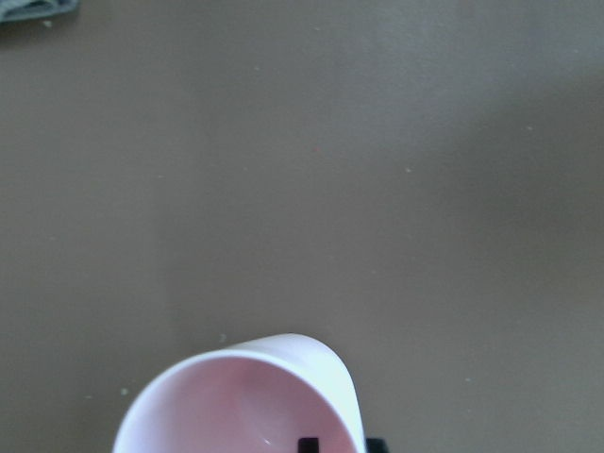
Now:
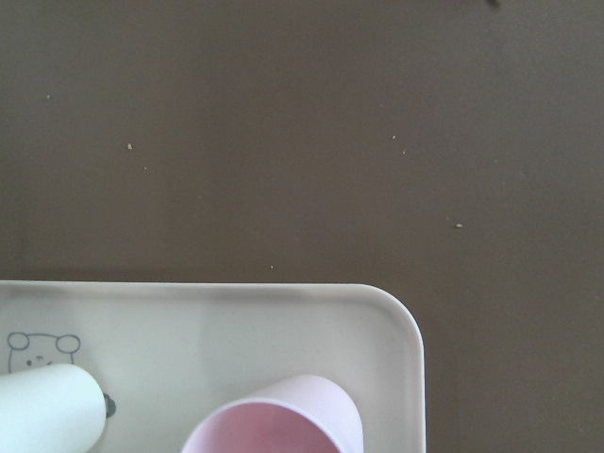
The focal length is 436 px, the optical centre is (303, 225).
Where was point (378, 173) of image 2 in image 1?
out of view
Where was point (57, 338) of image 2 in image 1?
out of view
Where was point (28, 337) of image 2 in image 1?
out of view
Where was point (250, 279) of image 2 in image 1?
out of view
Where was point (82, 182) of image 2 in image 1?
out of view
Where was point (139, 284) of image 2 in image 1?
out of view
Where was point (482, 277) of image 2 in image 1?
out of view
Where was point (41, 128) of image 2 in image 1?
out of view
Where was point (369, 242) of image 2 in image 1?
out of view
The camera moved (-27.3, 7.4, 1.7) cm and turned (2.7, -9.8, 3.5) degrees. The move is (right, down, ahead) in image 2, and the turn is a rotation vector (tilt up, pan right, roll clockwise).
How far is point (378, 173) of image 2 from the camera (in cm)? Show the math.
Same point in image 1: out of view, so can't triangulate
Estimated depth ≈ 25.1 cm
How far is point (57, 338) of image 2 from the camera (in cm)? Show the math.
Same point in image 1: out of view, so can't triangulate
Estimated depth ≈ 29.3 cm
